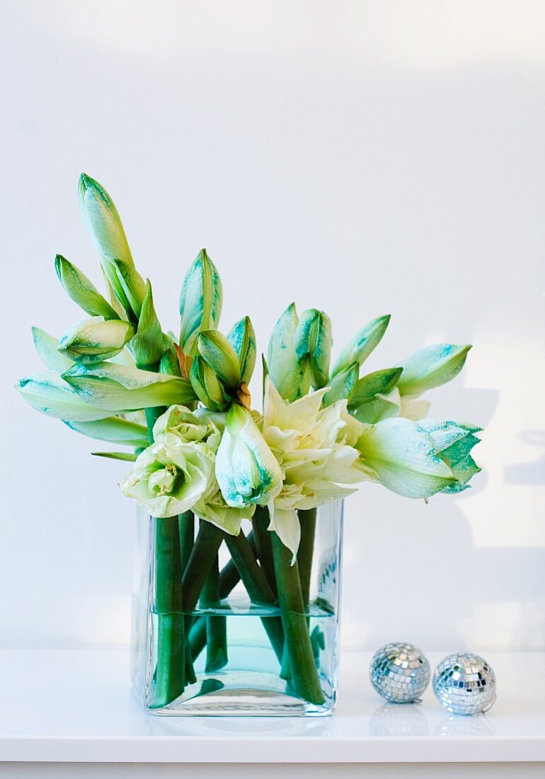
What's the camera's distance to the white amaryllis bloom located at column 308, row 457?
=> about 91.1cm
Does the gap between the lens and the mirrored bauble located at column 465, row 684 exceed 50cm? Answer yes or no.
=> yes
Please tell me the depth of the thick green stem located at column 168, row 614 as seen from the camera.
=> about 96.1cm
How far off is the spot at column 452, row 517 from whoever took this picture?
=> about 126.6cm
